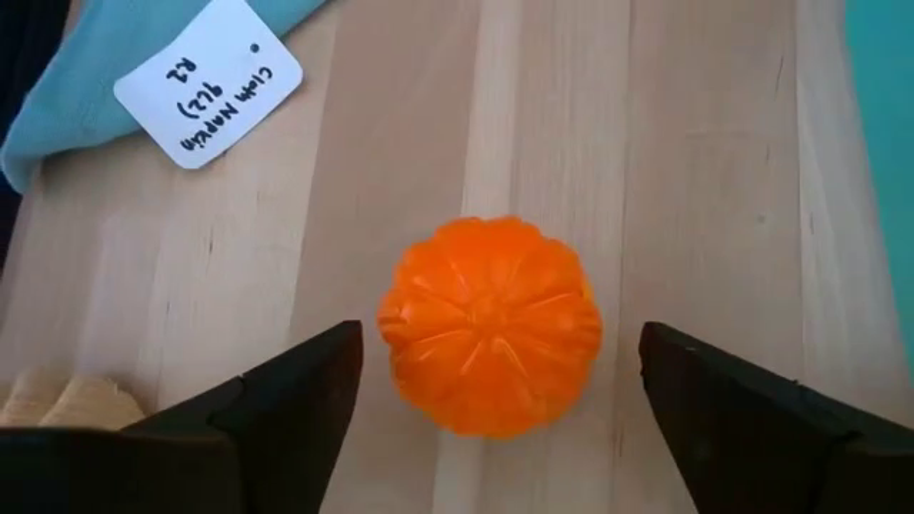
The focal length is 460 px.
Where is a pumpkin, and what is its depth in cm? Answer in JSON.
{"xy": [490, 323], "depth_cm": 9.3}
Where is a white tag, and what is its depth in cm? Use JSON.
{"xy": [210, 84], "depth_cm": 14.4}
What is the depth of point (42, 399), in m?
0.11
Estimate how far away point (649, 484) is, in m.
0.11
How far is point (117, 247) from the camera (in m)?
0.14
